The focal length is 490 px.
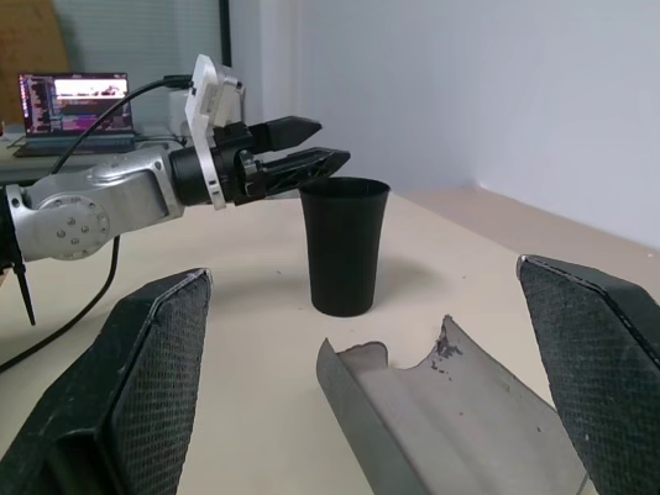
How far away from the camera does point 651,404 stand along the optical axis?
6.4 cm

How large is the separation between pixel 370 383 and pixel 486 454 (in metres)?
0.092

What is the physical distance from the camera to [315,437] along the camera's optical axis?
29.6 cm

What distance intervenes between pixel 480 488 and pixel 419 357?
133mm

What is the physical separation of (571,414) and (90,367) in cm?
7.5

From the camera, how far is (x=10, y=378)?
0.339 meters

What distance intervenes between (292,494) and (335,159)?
0.245 meters

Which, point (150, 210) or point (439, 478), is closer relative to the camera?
point (439, 478)

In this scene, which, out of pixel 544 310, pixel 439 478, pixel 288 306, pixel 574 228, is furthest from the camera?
pixel 574 228

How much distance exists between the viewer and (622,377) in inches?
2.72

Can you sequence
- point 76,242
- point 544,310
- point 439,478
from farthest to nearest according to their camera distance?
1. point 76,242
2. point 439,478
3. point 544,310

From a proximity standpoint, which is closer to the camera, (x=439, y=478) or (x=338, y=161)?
(x=439, y=478)

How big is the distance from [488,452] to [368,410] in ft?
0.251

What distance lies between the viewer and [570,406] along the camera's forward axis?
0.270 feet

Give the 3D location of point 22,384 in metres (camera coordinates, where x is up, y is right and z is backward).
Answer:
(-0.097, -0.217, -0.333)

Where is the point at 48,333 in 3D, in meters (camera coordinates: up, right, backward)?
(-0.072, -0.235, -0.394)

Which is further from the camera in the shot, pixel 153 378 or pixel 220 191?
pixel 220 191

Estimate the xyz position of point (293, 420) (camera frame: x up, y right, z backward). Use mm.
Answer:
(-111, -24, -310)

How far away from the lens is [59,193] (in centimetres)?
34.2

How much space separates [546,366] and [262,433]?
9.45 inches

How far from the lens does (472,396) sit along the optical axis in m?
0.326

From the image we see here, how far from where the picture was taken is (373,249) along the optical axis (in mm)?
427

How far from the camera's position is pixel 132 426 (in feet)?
0.197
